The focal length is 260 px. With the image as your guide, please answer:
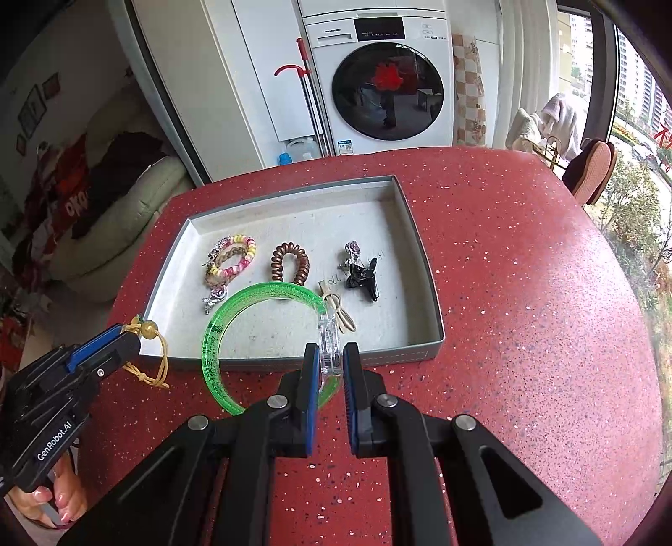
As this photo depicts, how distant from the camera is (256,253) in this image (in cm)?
29.5

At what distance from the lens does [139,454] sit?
0.176 metres

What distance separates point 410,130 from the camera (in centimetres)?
101.1

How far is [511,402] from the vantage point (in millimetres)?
152

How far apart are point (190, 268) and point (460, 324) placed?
1.056 feet

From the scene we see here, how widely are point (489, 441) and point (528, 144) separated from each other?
0.846m

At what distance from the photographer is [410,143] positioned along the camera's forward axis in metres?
1.069

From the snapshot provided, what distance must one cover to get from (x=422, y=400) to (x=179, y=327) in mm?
259

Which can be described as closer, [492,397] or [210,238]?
[492,397]

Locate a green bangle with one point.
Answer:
[214, 331]

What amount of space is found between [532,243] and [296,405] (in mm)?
304

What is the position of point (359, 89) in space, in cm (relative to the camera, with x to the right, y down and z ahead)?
(13.1, -85.0, 86.7)

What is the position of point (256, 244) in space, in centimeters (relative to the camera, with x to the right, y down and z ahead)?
(-8.8, -5.2, 30.5)

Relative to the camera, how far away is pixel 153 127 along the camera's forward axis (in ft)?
2.976

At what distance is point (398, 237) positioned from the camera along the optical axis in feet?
0.871

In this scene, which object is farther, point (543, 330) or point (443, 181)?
point (443, 181)

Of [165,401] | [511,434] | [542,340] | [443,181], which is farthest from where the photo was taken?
[443,181]

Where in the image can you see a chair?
[592, 172]

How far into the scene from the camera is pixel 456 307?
211mm
